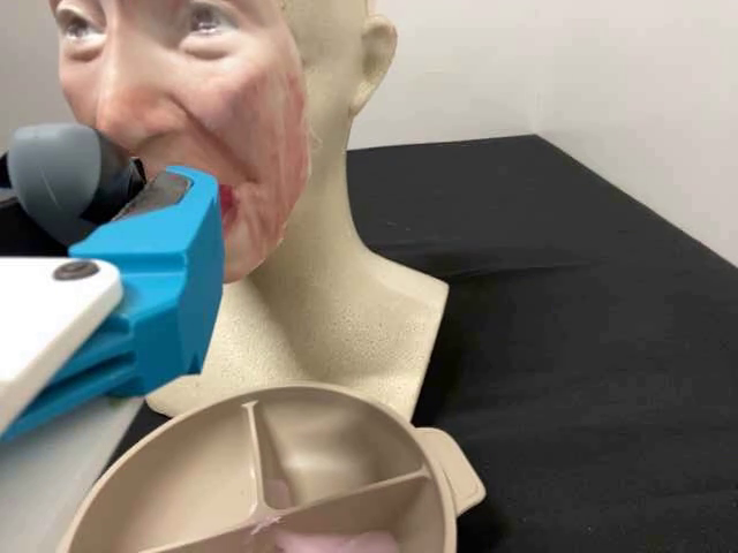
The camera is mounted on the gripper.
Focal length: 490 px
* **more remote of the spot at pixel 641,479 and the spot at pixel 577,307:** the spot at pixel 577,307
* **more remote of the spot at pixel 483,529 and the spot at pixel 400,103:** the spot at pixel 400,103
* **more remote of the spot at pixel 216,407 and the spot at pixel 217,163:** the spot at pixel 216,407
